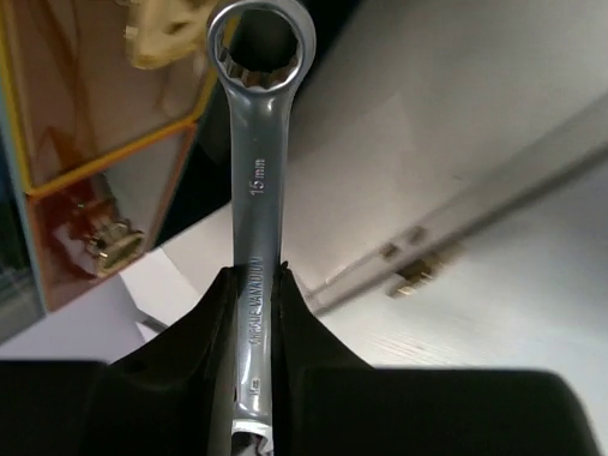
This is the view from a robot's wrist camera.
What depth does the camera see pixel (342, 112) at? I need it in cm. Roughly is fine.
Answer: The camera is 25 cm from pixel (342, 112).
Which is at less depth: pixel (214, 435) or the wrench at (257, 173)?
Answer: Pixel (214, 435), I think.
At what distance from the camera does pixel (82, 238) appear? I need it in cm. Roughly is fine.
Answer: 21 cm, roughly.
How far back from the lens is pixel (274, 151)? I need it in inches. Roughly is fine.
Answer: It's roughly 5 in from the lens.
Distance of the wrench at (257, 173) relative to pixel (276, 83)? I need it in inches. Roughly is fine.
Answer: About 1 in apart.
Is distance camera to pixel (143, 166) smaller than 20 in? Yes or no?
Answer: yes
